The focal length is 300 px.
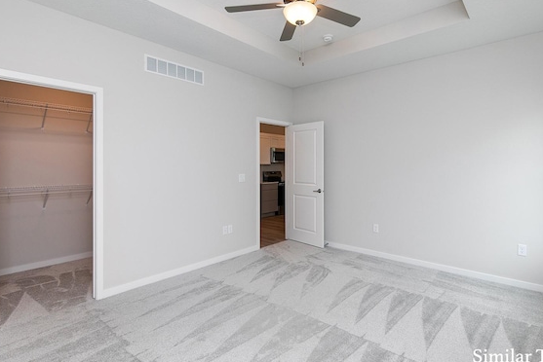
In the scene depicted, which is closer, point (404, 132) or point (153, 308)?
point (153, 308)

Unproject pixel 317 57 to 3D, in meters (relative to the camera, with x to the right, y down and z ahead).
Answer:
(0.62, -1.66, 3.94)

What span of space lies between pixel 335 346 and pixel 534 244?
2.53 metres

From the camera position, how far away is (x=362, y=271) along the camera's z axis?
3.66m

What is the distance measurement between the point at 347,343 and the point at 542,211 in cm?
255

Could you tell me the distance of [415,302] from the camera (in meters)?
2.80

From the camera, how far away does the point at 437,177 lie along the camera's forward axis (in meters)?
3.67

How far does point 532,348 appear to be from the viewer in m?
2.06

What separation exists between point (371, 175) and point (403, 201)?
0.58 m

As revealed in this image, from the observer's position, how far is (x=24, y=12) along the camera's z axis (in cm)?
257

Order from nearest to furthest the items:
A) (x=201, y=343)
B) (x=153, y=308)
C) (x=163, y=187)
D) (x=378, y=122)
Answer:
1. (x=201, y=343)
2. (x=153, y=308)
3. (x=163, y=187)
4. (x=378, y=122)

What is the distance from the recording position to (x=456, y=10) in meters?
2.78

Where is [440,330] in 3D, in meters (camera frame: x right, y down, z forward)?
(1.35, 1.19, 2.32)

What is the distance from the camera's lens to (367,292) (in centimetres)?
304

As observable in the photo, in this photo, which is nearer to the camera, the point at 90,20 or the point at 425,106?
the point at 90,20

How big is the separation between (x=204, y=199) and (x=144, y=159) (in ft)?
3.07

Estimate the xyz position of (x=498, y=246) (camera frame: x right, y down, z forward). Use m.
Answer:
(2.56, 0.74, 3.24)

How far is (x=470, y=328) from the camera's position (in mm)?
2337

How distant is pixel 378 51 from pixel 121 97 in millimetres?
2950

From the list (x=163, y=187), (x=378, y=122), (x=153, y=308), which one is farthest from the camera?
(x=378, y=122)

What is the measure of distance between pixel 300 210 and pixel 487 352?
10.7 feet

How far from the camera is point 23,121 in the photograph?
12.5 feet
